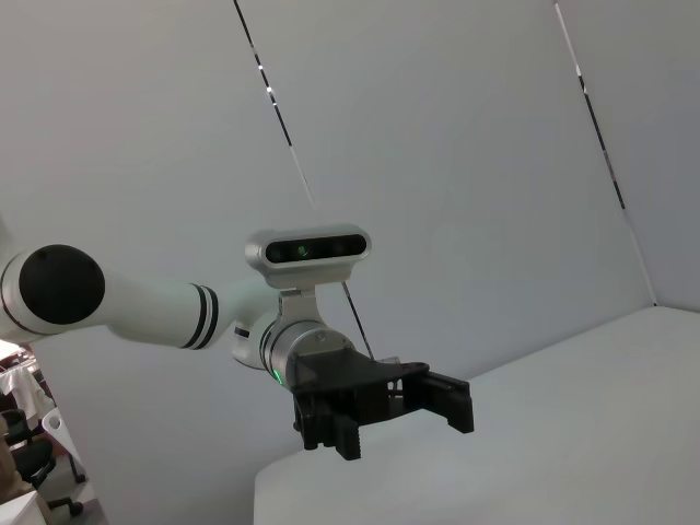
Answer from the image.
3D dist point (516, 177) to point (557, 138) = 7.7 centimeters
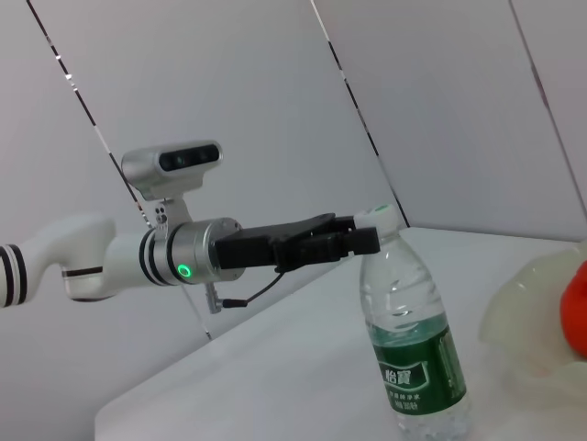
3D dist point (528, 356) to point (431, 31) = 43.5 centimeters
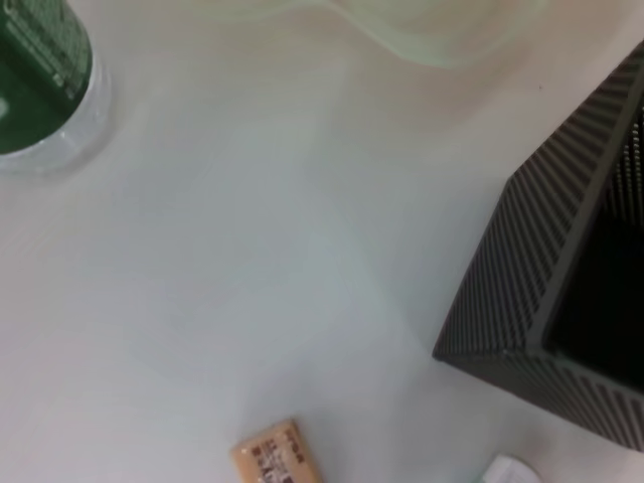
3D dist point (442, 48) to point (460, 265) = 8.2 centimeters
